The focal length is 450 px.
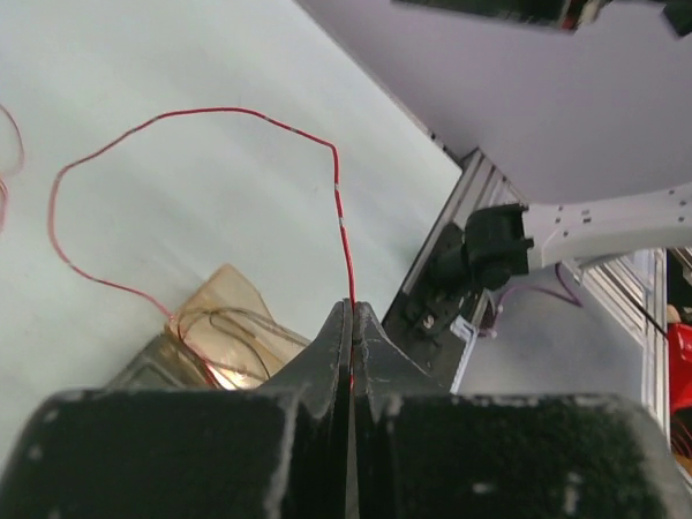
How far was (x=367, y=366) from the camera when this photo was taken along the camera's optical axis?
0.299 ft

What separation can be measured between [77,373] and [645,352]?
3.133 ft

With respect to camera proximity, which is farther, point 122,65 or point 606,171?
point 606,171

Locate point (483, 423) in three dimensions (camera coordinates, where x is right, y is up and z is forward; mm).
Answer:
(10, -12, 33)

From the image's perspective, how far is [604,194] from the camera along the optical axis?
31.01 inches

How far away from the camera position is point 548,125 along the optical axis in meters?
0.75

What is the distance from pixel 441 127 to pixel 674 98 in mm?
362

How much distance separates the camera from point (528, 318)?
70.6cm

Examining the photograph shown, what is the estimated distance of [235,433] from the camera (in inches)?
1.29

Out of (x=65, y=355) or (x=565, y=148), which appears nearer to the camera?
(x=65, y=355)

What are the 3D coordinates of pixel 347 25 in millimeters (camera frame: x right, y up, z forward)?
(3, 410, 787)

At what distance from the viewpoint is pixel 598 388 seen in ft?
2.41

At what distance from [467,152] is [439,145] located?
0.07 m

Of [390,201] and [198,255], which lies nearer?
[198,255]

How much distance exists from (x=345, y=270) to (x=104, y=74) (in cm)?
33.8

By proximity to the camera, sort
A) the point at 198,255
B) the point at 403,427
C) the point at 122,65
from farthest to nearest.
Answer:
the point at 122,65
the point at 198,255
the point at 403,427

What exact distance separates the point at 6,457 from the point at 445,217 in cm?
58.3

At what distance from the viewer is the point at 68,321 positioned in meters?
0.37

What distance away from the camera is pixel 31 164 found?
0.40 meters

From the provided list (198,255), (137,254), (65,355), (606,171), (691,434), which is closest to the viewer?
(65,355)

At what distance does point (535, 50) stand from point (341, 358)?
2.434ft

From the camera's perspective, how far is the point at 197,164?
495 mm

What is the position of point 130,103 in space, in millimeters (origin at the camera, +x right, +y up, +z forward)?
(-229, 166, 481)
